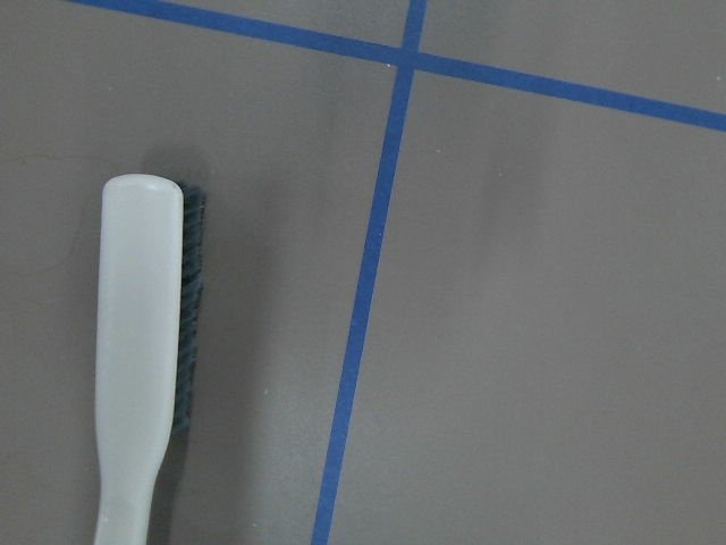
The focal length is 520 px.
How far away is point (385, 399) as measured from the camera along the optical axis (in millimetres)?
315

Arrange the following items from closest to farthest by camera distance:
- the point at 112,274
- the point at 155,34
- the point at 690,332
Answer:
the point at 112,274, the point at 155,34, the point at 690,332

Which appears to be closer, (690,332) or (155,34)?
(155,34)

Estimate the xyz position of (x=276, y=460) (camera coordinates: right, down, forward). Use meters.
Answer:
(-0.053, 0.114, 0.315)

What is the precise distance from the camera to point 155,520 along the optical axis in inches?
12.35

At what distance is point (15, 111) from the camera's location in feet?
0.965

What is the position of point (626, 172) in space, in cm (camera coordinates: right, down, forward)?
(15.7, -5.9, 31.3)

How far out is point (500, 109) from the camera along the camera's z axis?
30.7 cm

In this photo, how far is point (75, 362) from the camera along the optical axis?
0.306 m

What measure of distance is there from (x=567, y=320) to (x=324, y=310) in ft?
0.481

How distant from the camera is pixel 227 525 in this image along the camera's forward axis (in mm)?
316

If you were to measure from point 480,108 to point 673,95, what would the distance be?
0.382ft

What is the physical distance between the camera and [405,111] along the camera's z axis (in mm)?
305

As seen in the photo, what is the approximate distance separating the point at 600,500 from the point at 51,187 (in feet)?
1.240

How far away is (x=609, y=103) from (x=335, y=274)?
191mm

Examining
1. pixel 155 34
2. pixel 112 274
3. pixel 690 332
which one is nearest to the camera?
pixel 112 274

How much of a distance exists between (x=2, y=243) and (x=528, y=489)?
34.4cm

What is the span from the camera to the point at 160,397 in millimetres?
257

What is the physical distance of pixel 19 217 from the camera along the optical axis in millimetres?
298

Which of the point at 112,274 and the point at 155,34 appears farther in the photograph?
the point at 155,34

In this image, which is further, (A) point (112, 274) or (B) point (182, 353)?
(B) point (182, 353)

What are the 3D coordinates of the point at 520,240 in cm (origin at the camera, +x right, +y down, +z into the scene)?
(9.3, -1.8, 31.3)

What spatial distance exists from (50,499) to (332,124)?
0.910ft
